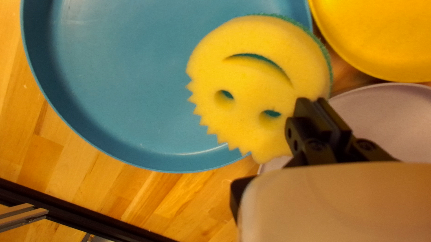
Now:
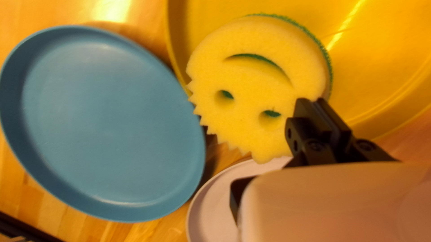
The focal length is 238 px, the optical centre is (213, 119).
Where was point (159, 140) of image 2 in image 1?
hidden
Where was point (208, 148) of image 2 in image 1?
hidden
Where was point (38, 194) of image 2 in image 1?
[53, 148]
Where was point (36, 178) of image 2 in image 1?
[67, 120]
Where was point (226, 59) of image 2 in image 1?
moved
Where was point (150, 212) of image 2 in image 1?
[213, 161]
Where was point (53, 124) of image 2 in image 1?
[97, 47]
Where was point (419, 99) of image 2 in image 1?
out of view
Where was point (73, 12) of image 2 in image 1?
out of view
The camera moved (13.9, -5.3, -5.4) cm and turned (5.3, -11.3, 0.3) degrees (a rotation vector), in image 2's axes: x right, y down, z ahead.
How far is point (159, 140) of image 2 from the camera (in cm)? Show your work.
In image 1: hidden, so can't triangulate
Estimated depth ~ 28.7 cm
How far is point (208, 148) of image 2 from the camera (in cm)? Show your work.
In image 1: hidden, so can't triangulate
Estimated depth ~ 28.5 cm
